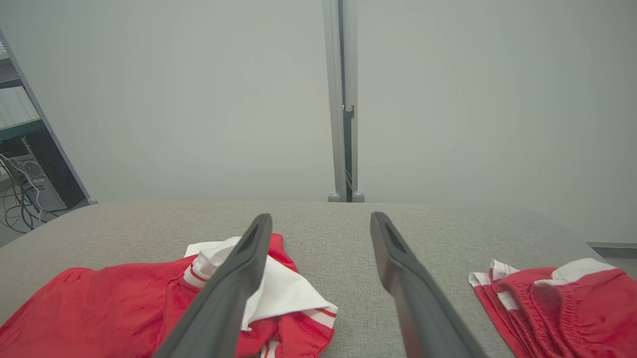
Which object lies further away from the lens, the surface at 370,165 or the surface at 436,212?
The surface at 370,165
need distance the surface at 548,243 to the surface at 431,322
40.3 cm
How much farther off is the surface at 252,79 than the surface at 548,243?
32.9 cm
